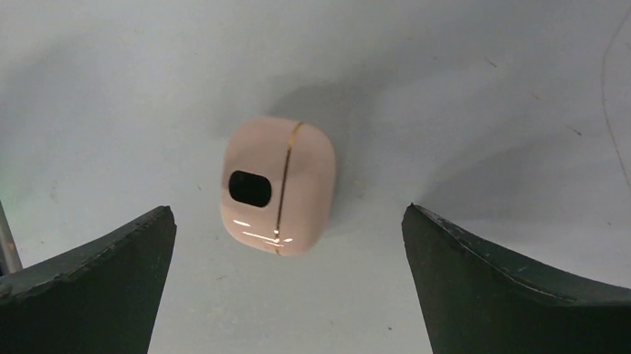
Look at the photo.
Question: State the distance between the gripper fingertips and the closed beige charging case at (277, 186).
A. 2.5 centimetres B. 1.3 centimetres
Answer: B

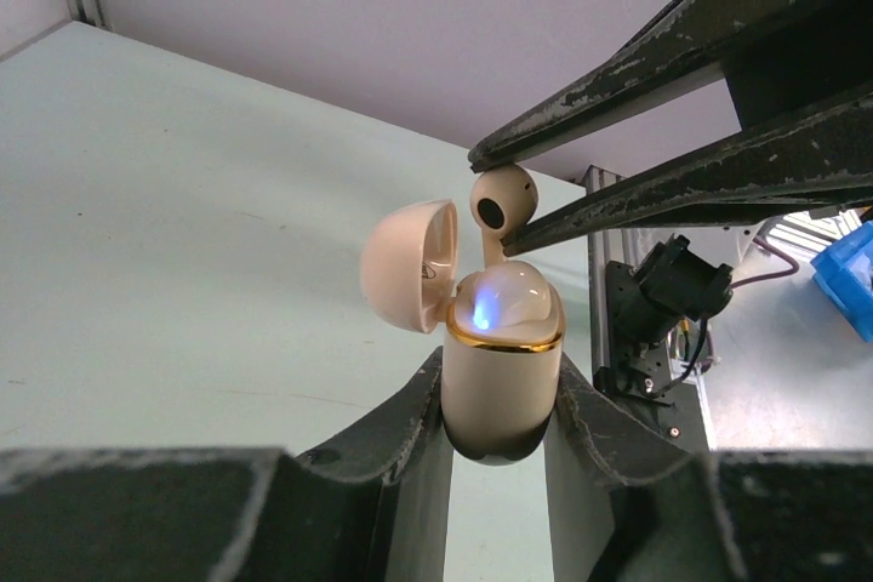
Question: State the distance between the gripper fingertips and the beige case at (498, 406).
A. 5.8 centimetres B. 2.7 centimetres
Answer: A

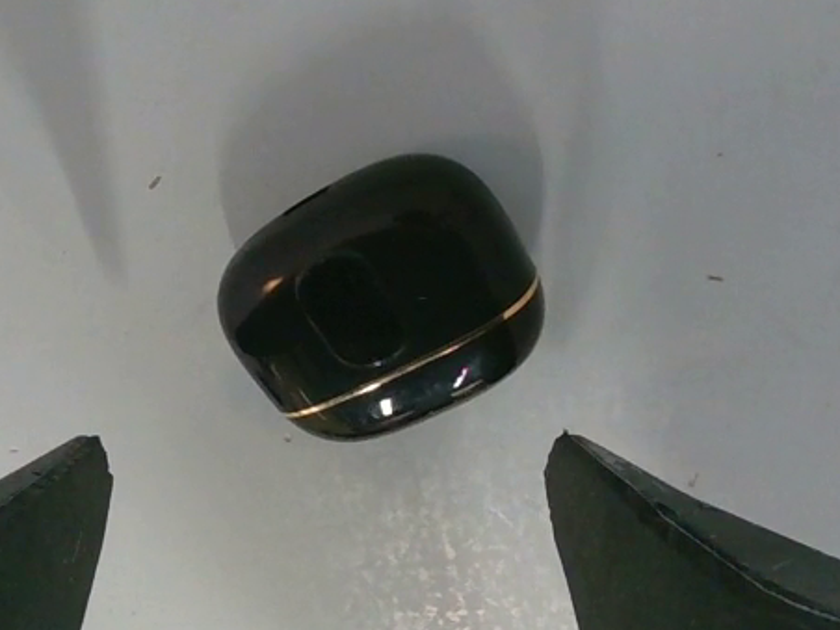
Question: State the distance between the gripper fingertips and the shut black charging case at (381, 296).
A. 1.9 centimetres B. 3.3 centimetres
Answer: B

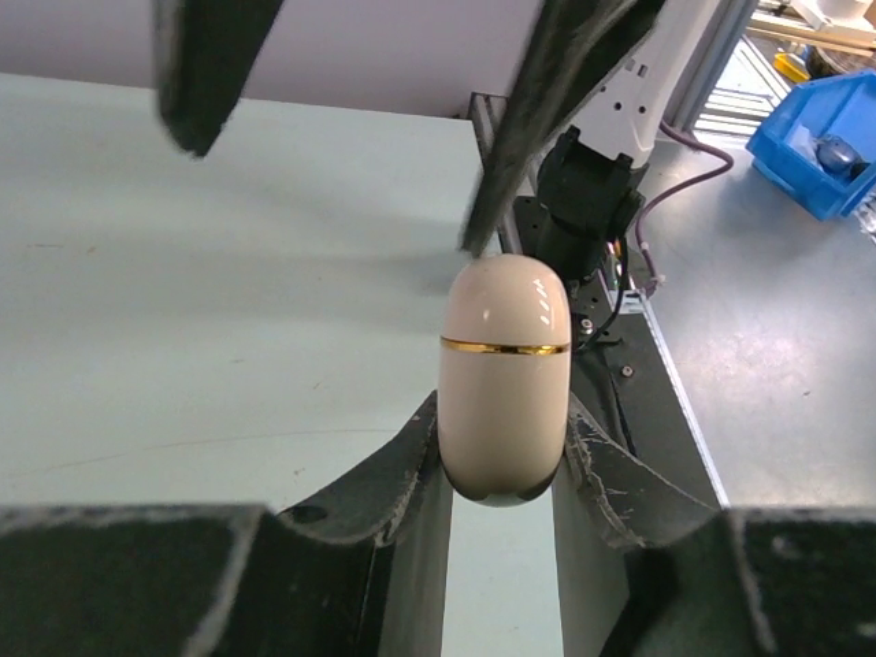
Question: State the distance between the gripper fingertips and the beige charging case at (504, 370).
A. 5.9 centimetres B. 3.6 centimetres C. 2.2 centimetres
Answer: A

